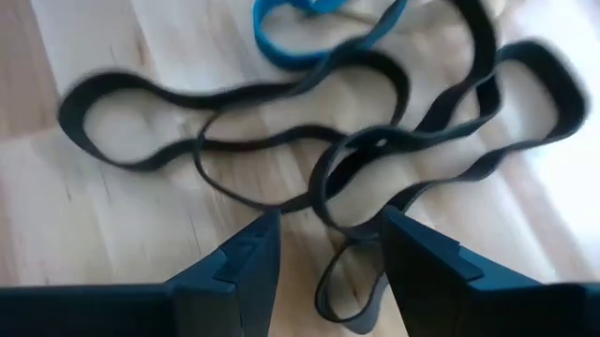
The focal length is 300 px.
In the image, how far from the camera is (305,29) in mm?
155

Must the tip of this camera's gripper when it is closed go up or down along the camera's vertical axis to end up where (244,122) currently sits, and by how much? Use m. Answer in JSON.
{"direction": "up", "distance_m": 0.040}

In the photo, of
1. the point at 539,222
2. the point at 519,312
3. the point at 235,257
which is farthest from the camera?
the point at 539,222

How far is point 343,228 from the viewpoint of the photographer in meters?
0.126

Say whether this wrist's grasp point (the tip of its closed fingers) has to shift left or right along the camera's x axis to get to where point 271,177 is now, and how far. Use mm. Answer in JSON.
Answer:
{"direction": "left", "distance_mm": 26}

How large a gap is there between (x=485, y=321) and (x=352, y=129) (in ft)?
0.345

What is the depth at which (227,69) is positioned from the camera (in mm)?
148

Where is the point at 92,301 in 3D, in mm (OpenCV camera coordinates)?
(-24, 15, 34)

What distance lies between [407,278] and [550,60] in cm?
15.5

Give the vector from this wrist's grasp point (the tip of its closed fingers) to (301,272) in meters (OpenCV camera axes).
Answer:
(-0.013, 0.026, 0.021)

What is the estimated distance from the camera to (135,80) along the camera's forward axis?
0.135m

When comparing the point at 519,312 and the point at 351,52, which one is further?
the point at 351,52

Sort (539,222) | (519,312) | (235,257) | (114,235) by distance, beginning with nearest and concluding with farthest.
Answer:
(519,312), (235,257), (114,235), (539,222)

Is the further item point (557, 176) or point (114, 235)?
point (557, 176)

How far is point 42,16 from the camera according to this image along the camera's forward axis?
14.5 cm

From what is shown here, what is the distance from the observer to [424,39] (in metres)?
0.162

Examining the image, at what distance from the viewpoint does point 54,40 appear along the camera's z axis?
5.61 inches

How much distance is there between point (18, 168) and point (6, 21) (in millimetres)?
72

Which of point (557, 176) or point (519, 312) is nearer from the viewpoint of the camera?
point (519, 312)

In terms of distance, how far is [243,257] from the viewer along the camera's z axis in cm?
6.7

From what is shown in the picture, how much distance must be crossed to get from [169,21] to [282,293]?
141 mm

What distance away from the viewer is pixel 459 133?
14.4 cm

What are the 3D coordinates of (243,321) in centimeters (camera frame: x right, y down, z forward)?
(-1.3, 3.1, 6.0)

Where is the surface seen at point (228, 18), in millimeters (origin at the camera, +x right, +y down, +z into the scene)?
(-40, -77, 154)

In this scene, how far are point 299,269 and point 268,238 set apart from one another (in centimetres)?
5.8

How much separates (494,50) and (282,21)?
0.337ft

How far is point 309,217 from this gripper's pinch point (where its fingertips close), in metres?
0.028
